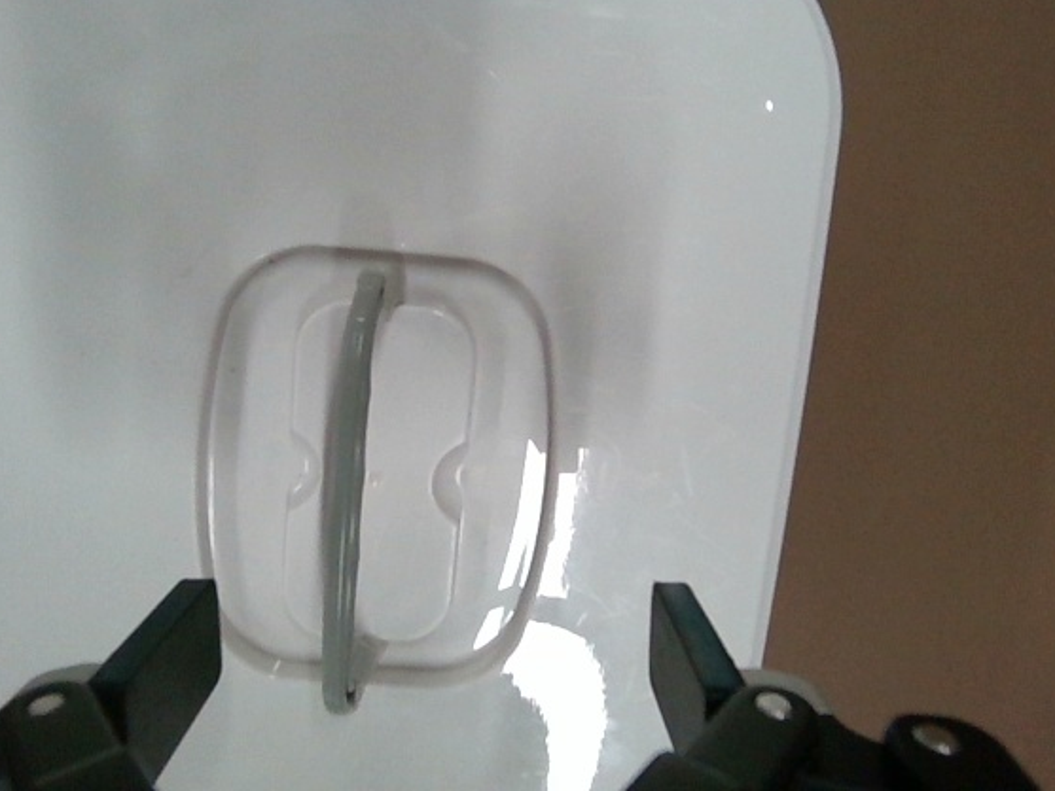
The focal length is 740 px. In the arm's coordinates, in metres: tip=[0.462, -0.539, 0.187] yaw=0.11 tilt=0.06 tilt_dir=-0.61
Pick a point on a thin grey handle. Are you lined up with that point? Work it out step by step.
Thin grey handle: pixel (351, 388)
Spot straight below the gripper: (437, 545)
Gap right in the picture ≈ -0.022 m
Gap up in the picture ≈ 0.047 m
Picture right, in the arm's axes = (cos(yaw), sin(yaw)) = (cos(0.11), sin(0.11)) = (0.994, 0.110)
Picture up, in the arm's axes = (-sin(yaw), cos(yaw)) = (-0.110, 0.994)
Move = gap right * picture right + gap up * picture up = -0.022 * (0.994, 0.110) + 0.047 * (-0.110, 0.994) = (-0.027, 0.044) m
Goal = tip + move = (0.462, -0.539) + (-0.027, 0.044) = (0.435, -0.495) m
Distance to move = sqrt((-0.027)^2 + 0.044^2) = 0.052 m
Lined up (within 0.02 m)? 0.052 >= 0.02, so no
